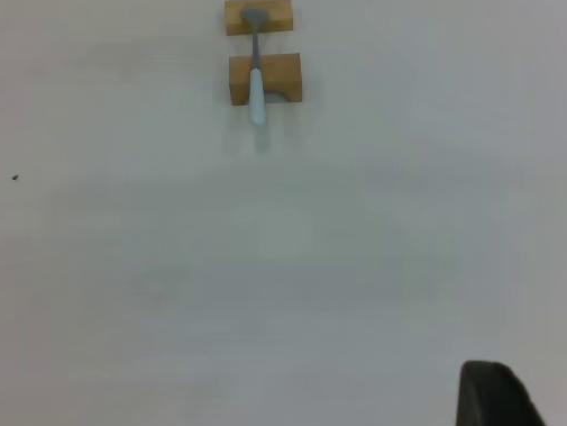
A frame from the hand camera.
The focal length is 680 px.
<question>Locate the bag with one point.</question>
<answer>no bag in view</answer>
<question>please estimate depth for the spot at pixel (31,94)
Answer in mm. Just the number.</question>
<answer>595</answer>
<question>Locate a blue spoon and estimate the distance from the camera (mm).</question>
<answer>(256,70), 566 millimeters</answer>
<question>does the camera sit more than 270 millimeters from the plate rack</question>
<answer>no plate rack in view</answer>
